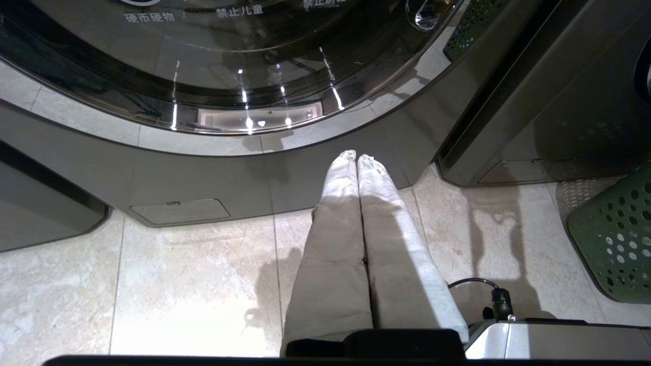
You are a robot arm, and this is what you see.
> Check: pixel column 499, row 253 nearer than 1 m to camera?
Yes.
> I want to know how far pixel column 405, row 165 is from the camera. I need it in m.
0.665
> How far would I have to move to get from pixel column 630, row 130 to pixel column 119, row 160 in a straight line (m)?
0.838
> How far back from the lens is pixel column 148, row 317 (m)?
0.669
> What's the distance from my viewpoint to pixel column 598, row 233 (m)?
0.674
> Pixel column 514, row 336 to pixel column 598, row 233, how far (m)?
0.386
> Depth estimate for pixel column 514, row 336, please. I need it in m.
0.452
